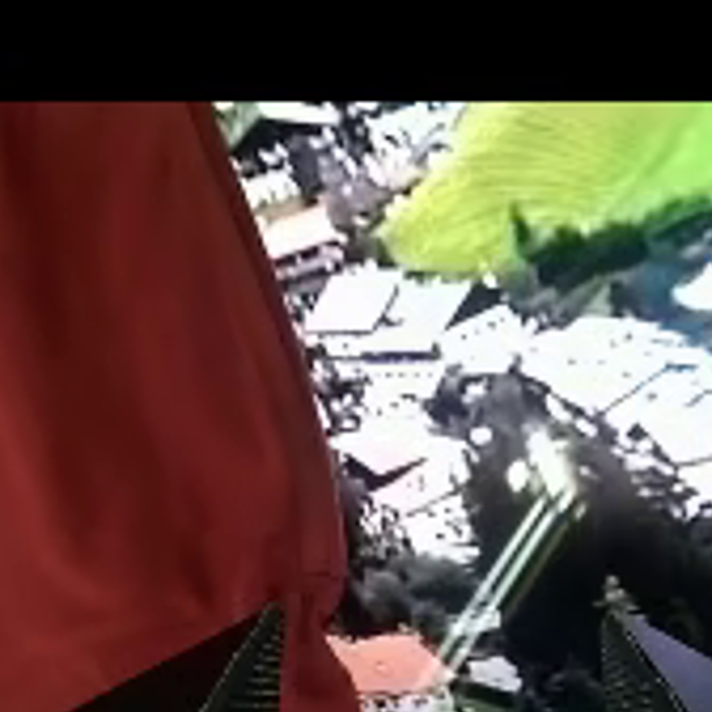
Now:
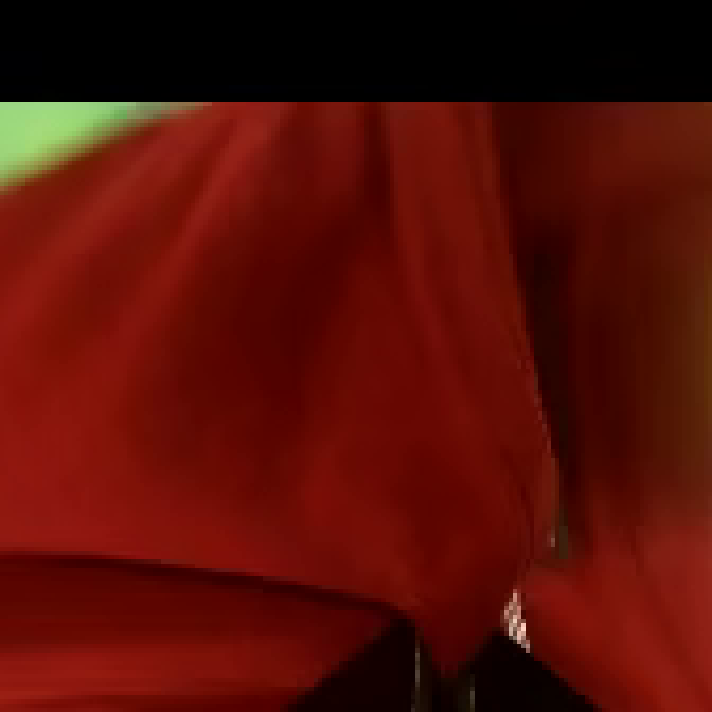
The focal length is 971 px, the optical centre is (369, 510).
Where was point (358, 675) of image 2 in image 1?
on the gripper
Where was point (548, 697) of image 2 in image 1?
on the gripper
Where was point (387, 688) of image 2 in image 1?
on the gripper
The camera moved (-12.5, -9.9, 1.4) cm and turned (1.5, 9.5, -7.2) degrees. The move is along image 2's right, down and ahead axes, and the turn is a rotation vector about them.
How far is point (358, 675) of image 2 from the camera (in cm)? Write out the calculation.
Match in image 1: it moves with the camera, so can't triangulate
Depth: about 14.3 cm
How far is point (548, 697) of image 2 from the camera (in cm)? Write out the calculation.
Match in image 1: it moves with the camera, so can't triangulate
Depth: about 13.2 cm
